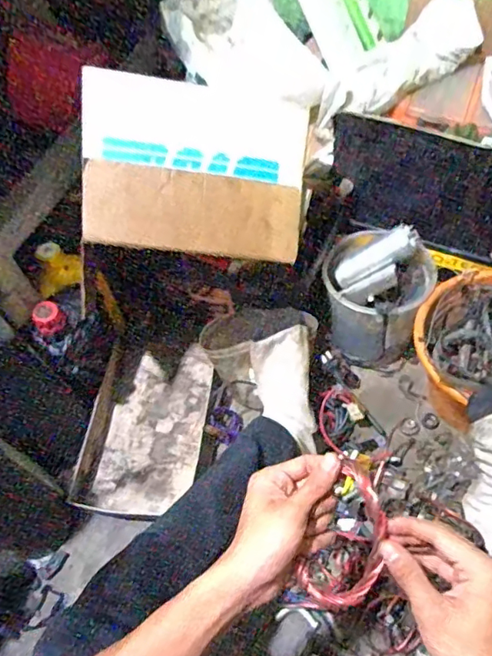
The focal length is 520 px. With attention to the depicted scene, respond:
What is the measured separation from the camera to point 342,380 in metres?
0.845

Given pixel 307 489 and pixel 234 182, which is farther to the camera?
pixel 234 182

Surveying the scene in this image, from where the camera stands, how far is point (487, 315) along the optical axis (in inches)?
27.92

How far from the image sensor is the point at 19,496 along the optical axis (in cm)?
74.8

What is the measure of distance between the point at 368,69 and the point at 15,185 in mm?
552

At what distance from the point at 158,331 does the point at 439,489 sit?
549mm

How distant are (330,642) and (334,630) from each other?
0.017 meters

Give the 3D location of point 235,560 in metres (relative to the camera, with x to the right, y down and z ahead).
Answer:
(-0.008, 0.177, 0.372)

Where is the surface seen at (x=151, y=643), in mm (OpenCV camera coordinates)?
(-69, 229, 350)

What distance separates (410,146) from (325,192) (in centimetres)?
13.8

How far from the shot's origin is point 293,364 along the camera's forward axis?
0.769 metres

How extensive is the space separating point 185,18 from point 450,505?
873 millimetres

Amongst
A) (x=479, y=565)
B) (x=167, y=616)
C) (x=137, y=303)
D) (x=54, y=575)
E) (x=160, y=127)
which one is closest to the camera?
(x=479, y=565)

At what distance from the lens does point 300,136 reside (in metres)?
0.701

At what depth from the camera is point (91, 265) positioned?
0.842m

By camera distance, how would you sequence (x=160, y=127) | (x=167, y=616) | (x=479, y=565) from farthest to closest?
(x=160, y=127) > (x=167, y=616) > (x=479, y=565)

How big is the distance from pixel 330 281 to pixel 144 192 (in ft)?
1.067

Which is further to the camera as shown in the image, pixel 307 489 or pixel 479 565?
pixel 307 489

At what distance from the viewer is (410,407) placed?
2.825 ft

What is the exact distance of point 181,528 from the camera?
58.1cm

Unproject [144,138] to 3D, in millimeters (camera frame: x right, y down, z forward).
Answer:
(-117, -217, 661)

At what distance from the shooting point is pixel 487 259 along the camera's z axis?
779 millimetres

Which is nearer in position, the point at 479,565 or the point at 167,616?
the point at 479,565
